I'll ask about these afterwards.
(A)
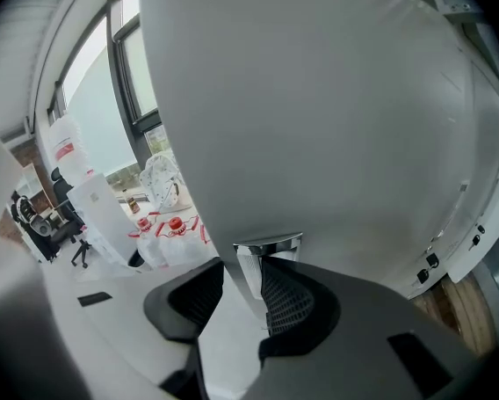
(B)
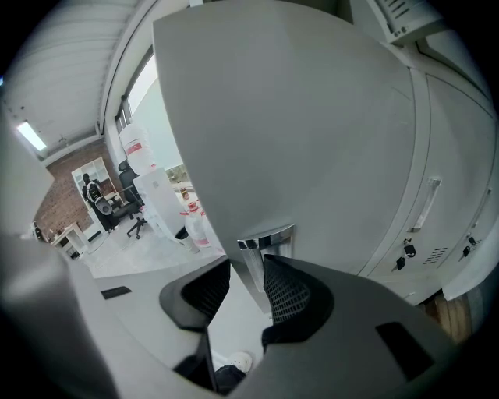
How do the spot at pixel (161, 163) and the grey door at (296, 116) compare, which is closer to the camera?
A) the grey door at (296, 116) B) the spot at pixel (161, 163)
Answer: A
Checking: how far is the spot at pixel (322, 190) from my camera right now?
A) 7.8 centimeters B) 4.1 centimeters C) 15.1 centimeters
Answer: A
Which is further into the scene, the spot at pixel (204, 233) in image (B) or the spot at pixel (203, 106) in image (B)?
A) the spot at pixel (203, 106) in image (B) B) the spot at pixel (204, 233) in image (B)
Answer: B
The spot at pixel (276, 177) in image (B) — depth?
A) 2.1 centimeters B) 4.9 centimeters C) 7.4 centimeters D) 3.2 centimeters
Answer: C
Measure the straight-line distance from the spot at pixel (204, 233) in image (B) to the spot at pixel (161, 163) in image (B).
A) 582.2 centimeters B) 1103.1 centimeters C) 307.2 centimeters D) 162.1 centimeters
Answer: D
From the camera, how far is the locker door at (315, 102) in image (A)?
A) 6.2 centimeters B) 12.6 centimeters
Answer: A
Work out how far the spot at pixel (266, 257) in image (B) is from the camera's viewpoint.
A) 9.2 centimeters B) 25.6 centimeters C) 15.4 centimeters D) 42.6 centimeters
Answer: A
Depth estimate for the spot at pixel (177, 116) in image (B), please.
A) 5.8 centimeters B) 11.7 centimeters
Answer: A
